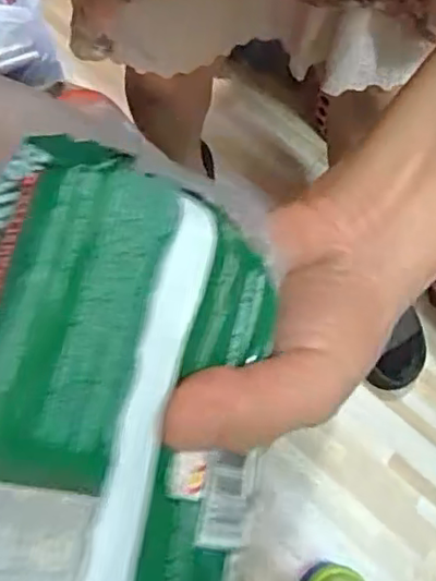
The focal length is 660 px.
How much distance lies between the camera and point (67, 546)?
152mm

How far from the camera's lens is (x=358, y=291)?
22.3 cm

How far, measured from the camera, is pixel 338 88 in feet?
1.98

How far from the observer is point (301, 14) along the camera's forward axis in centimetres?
56.5

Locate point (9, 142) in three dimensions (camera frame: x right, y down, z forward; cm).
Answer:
(-22.9, -16.6, 69.6)

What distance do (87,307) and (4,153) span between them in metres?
0.60

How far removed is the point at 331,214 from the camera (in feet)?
0.77

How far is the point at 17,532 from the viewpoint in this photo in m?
0.14

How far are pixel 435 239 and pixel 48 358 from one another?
15.0 centimetres

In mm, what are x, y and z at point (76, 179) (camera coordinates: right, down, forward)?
(-34, -27, 153)

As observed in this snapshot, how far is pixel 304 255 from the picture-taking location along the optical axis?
0.740 feet

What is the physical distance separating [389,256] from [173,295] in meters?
0.09

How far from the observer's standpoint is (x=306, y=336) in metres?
0.21

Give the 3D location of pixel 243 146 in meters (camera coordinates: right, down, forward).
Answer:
(0.047, -0.276, 1.203)

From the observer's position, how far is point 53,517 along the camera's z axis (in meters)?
0.15
